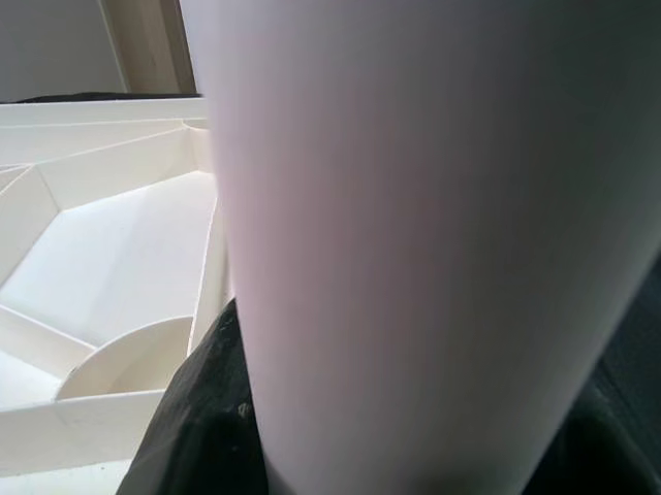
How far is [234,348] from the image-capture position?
0.067 meters

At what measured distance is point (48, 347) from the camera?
189 mm

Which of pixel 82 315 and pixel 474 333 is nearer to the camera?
pixel 474 333

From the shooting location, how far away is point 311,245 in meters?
0.053

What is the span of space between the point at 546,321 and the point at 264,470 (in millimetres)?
45

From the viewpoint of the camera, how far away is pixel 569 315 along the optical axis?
2.15 inches

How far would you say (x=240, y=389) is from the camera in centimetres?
6.2

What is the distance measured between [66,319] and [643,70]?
243 millimetres

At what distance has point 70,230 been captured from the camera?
282 mm

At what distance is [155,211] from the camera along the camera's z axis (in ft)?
0.978

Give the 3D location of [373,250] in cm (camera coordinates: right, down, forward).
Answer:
(0.5, 0.1, 5.0)

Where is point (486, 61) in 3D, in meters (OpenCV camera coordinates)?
(0.015, -0.017, 0.040)

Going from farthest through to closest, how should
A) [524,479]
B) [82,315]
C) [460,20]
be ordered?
[82,315] > [524,479] > [460,20]

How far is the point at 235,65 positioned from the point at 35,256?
271 millimetres

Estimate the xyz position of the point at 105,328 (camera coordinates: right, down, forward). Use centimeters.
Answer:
(-11.0, 4.2, 20.6)

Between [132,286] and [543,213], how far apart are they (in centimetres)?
23.2

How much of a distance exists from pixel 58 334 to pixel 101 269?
63 millimetres

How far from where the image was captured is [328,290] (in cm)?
5.4

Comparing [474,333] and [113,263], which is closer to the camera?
[474,333]

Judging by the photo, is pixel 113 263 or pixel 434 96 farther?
pixel 113 263

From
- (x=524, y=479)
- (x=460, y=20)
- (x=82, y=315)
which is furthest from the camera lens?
(x=82, y=315)

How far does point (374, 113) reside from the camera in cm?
4.4
